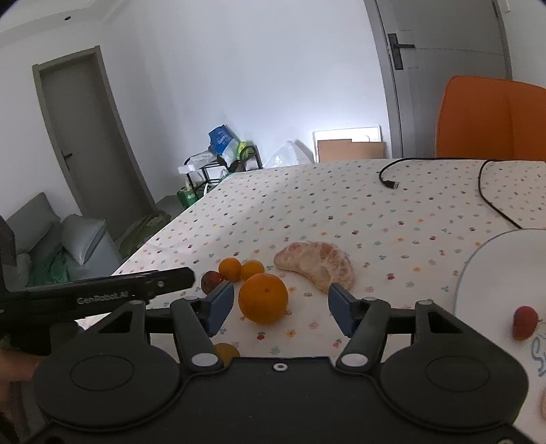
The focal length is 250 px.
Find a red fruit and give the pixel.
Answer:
[526,323]

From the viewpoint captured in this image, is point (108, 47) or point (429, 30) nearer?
point (429, 30)

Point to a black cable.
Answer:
(480, 186)

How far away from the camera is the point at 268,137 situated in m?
1.86

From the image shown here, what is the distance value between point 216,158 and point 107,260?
116.3 cm

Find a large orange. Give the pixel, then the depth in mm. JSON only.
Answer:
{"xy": [263, 297], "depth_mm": 201}

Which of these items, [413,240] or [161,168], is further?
[161,168]

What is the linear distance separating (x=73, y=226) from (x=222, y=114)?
1.45m

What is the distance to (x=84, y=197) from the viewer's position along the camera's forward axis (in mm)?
1958

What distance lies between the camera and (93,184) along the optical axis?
2028 mm

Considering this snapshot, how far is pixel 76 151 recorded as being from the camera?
183.0cm

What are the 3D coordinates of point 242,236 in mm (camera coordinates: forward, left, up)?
(344, 52, -14)

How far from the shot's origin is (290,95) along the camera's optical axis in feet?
5.24

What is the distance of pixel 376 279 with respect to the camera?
0.719 feet

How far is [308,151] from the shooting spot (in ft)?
5.83

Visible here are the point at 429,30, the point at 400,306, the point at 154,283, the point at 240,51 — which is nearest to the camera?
the point at 154,283

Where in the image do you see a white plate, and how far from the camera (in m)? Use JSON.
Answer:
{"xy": [491, 273], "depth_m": 0.147}

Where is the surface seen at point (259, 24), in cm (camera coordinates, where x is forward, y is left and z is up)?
(134.8, 14.9, 138.7)

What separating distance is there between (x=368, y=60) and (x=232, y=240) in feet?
4.94

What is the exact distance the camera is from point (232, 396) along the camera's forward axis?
0.04m

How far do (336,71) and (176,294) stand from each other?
1606 mm
